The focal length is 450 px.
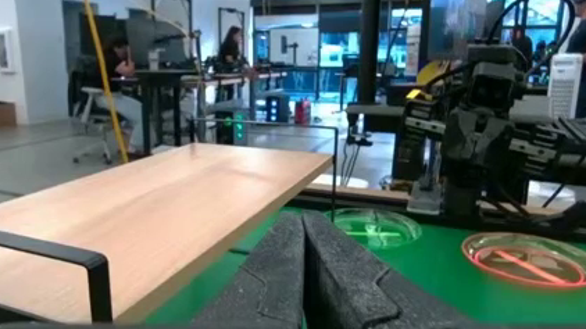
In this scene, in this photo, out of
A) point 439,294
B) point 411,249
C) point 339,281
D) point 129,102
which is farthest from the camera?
point 129,102

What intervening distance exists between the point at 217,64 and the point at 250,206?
4546 mm

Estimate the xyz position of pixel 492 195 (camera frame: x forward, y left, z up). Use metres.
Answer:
(0.729, -0.311, -0.048)

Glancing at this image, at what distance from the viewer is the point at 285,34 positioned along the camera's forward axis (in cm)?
493.1

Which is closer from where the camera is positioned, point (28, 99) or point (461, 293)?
point (461, 293)

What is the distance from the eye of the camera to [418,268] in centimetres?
57.3

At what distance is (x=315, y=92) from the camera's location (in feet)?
16.094

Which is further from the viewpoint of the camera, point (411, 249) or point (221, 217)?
point (411, 249)

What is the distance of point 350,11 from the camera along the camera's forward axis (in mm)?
4795

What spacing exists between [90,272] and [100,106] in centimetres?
436.3

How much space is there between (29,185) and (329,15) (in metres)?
3.362

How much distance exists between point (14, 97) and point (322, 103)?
3.820m

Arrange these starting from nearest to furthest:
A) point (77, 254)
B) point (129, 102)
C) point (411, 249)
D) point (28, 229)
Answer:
1. point (77, 254)
2. point (28, 229)
3. point (411, 249)
4. point (129, 102)

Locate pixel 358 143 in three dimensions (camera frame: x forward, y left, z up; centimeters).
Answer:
(119.0, -16.9, 5.5)

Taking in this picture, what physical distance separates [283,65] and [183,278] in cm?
473.6

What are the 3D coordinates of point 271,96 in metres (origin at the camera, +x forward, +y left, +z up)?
(4.818, 0.241, 0.730)

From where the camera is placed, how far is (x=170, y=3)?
15.753ft

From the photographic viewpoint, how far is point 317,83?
4897 millimetres

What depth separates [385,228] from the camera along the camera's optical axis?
2.273 ft

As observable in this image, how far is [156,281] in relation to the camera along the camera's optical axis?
22.9cm

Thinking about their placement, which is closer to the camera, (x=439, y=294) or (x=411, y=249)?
(x=439, y=294)

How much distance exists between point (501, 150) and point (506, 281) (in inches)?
6.07

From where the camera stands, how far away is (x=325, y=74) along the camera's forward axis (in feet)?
16.221
